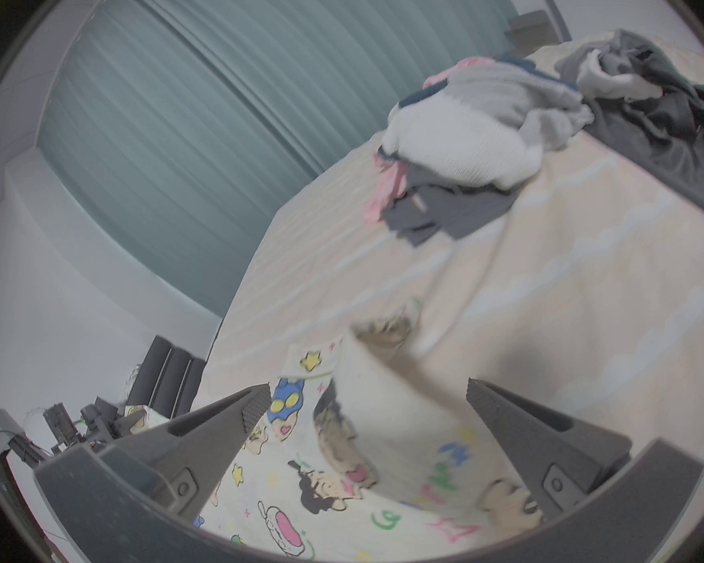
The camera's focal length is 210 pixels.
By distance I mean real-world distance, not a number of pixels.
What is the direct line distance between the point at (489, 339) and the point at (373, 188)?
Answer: About 35.4 cm.
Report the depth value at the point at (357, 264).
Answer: About 25.7 cm.
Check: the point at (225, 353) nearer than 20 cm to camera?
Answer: No.
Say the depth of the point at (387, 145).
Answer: About 22.2 cm.
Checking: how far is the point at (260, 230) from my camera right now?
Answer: About 139.1 cm.
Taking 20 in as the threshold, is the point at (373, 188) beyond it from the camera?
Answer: No.
